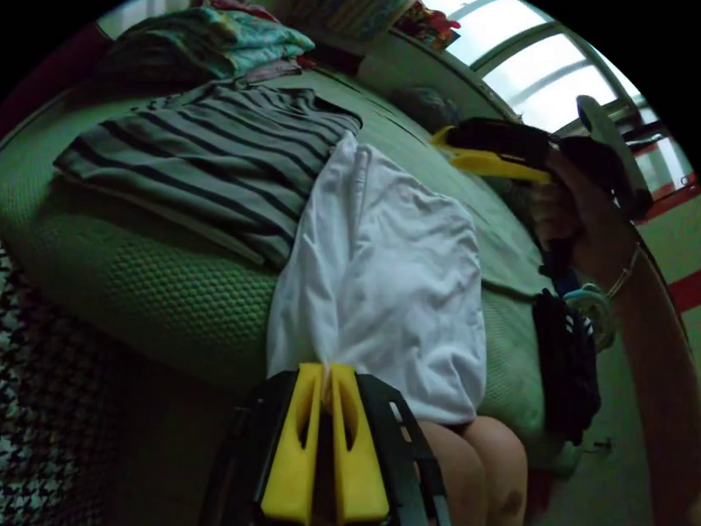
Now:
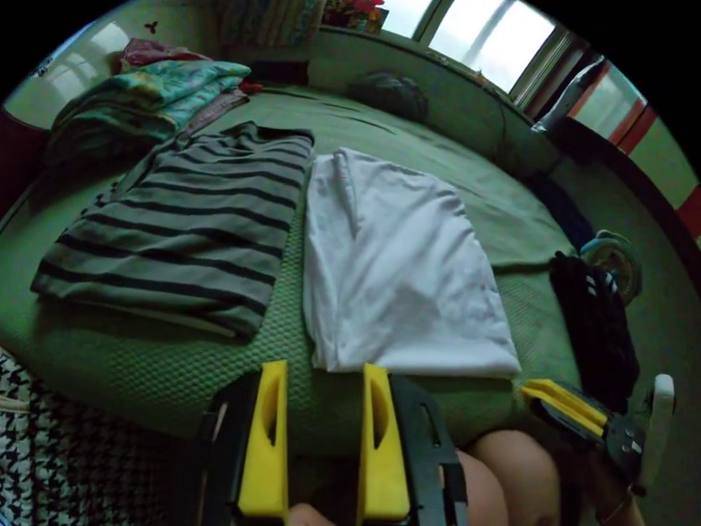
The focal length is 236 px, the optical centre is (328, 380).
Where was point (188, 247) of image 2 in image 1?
[234, 169]
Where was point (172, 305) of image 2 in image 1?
[209, 213]
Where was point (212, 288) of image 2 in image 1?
[253, 210]
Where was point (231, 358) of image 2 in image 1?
[253, 284]
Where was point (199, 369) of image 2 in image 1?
[217, 286]
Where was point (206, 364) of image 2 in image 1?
[225, 284]
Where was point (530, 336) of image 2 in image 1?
[509, 350]
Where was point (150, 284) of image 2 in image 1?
[189, 187]
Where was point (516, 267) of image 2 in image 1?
[506, 290]
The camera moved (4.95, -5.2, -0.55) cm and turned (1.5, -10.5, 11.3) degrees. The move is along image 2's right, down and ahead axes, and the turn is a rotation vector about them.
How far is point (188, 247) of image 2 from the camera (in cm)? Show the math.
In image 1: (234, 169)
Lens distortion: too large to triangulate
Depth by eye ≈ 20.8 cm
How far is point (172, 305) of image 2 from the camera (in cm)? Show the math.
In image 1: (209, 213)
Lens distortion: too large to triangulate
Depth by eye ≈ 19.5 cm
